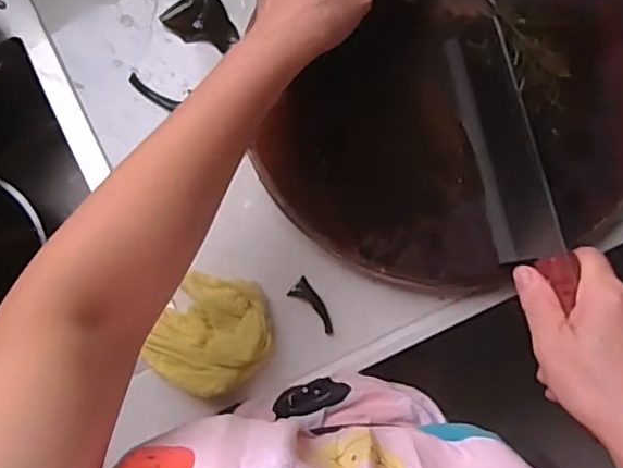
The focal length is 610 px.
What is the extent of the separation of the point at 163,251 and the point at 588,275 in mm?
249

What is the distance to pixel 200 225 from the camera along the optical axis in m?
0.360

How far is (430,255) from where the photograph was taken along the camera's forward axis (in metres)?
0.466

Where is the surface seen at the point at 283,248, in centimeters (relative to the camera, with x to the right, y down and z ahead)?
(-2.6, 1.2, 51.1)

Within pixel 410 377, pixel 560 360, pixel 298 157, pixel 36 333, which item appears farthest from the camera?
pixel 410 377

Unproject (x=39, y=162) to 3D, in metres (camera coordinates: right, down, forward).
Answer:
(-0.288, -0.075, 0.603)

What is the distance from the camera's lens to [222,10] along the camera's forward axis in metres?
0.515

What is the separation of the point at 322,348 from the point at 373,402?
0.066m

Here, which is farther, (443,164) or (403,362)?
(403,362)

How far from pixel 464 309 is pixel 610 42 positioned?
0.224m

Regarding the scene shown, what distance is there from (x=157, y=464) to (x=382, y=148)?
11.56 inches

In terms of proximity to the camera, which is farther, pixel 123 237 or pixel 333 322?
pixel 333 322

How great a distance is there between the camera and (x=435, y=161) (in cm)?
47.5

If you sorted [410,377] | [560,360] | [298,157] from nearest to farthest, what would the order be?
[560,360] → [298,157] → [410,377]

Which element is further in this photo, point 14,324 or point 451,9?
point 451,9

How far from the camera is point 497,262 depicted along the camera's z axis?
46.1cm

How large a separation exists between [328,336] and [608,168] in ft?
0.777

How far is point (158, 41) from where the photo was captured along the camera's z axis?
51.3 centimetres

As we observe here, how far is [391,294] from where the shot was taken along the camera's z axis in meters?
0.513

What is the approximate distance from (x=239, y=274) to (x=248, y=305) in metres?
0.028

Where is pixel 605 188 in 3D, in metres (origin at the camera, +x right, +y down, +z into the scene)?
(0.204, -0.033, 0.471)

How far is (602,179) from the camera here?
471 mm

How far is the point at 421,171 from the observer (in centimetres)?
47.5
